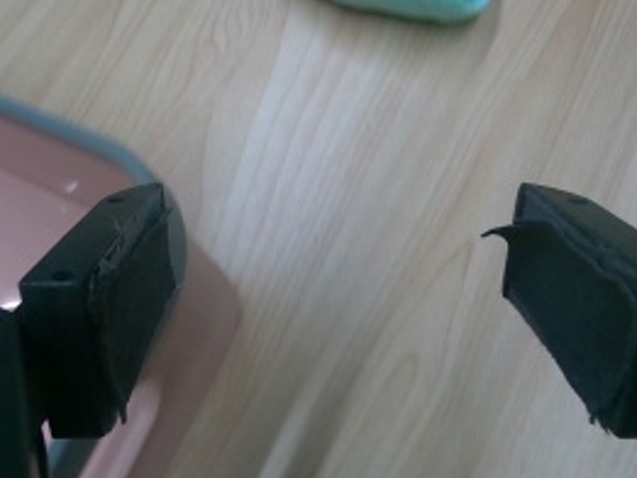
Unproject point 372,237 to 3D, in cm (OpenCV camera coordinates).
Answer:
(2.2, -0.1, 22.1)

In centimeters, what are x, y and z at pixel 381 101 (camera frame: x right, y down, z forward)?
(2.9, -6.3, 24.1)

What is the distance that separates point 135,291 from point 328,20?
8.48 inches

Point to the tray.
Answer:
(147, 179)

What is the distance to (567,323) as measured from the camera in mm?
89

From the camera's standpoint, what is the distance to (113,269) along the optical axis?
7.6 cm

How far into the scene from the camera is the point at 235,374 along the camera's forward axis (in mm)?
212

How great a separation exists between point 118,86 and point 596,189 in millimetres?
232

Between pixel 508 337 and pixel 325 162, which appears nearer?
pixel 508 337

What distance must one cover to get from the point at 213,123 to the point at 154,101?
37 mm

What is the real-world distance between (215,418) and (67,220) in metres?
0.12

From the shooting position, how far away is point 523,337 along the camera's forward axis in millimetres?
197

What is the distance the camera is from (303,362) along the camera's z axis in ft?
0.69

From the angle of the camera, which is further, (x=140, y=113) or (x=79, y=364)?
(x=140, y=113)

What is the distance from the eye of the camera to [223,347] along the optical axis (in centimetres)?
21.6

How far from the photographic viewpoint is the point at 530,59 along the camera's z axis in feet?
0.77

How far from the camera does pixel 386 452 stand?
19.3 centimetres

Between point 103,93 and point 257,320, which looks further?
point 103,93
